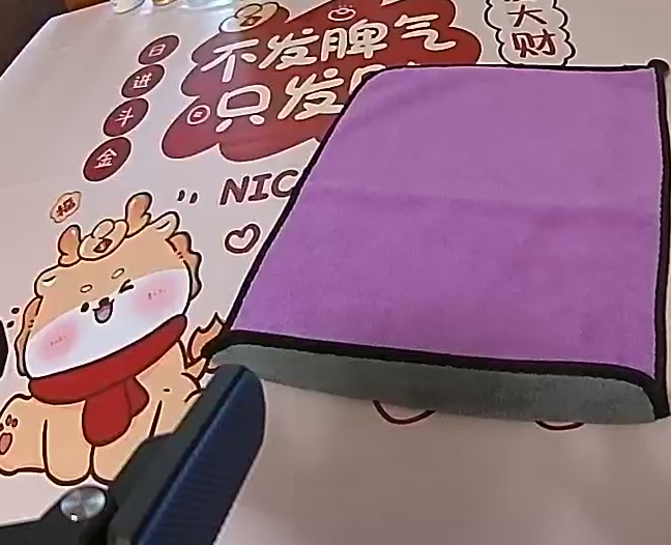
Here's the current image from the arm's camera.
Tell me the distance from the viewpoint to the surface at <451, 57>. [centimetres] Roughly 59.5 cm from the viewpoint.
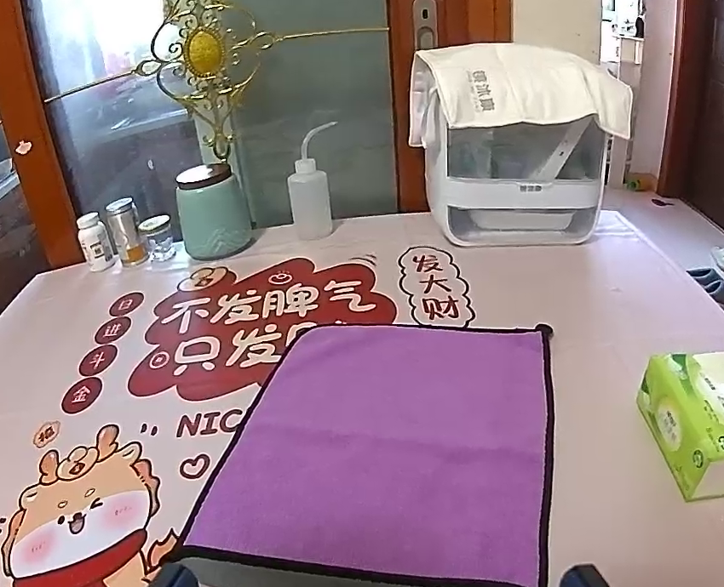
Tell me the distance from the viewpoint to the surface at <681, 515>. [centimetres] Roughly 35.3 cm from the viewpoint.
